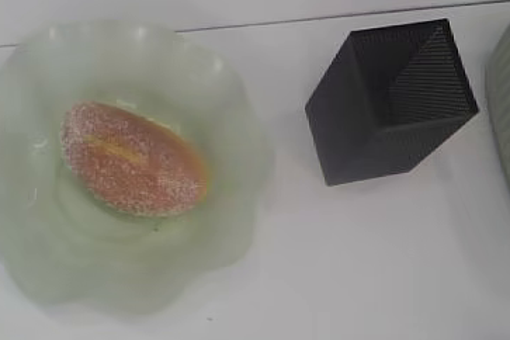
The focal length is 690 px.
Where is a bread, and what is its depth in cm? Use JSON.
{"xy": [129, 159], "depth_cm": 46.6}
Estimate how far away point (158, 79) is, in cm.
52.5
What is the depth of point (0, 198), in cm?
47.8
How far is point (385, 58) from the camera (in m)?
0.496
